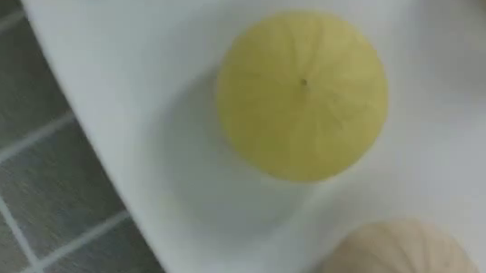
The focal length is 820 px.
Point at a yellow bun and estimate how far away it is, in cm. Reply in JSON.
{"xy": [301, 96], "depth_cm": 25.2}
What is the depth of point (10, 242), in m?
0.297
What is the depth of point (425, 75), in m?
0.295
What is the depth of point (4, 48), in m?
0.299
